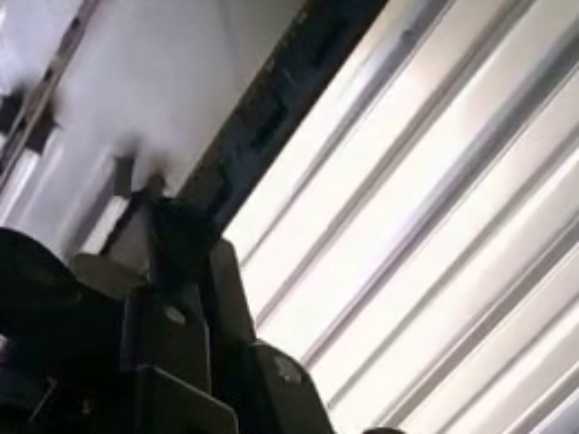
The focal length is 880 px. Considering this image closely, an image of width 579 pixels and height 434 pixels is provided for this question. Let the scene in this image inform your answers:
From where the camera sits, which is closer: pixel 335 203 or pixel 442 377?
pixel 335 203

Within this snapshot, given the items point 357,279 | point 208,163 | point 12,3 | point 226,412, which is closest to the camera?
point 226,412

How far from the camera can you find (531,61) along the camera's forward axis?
0.26 metres

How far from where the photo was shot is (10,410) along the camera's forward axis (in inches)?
3.96

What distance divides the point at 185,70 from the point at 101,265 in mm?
120

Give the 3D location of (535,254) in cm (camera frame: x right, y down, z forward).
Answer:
(7.3, 1.2, 28.2)

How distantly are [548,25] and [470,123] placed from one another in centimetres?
3.1

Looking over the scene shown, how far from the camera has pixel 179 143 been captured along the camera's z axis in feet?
0.81

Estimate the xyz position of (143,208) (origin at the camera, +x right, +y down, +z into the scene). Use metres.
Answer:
(-0.026, -0.002, 0.154)

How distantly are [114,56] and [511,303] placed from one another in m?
0.14

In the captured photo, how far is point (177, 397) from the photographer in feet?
0.31

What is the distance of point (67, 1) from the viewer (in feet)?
0.74

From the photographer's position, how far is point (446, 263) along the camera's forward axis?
28.0 cm

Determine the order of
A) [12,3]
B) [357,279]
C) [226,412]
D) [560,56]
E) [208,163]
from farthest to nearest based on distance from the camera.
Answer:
[357,279]
[560,56]
[12,3]
[208,163]
[226,412]

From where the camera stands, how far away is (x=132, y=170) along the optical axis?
24.8 cm

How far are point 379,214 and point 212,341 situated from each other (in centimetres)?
14.7

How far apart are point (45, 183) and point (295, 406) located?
151mm

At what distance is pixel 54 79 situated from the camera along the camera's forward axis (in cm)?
23.3

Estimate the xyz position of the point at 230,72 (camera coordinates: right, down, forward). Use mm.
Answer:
(-16, -38, 241)

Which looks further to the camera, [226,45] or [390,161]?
[390,161]

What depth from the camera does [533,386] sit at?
304mm

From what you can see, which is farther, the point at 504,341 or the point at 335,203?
the point at 504,341
